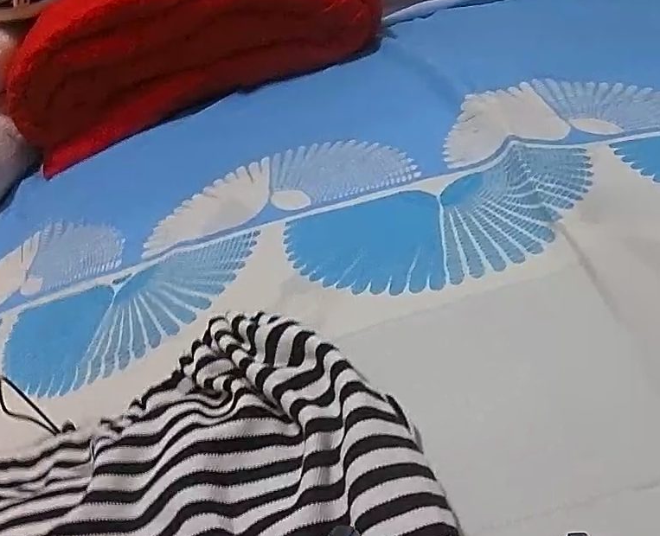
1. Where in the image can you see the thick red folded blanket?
(192,39)
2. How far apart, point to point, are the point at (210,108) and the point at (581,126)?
571 mm
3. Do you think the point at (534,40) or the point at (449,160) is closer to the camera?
The point at (449,160)
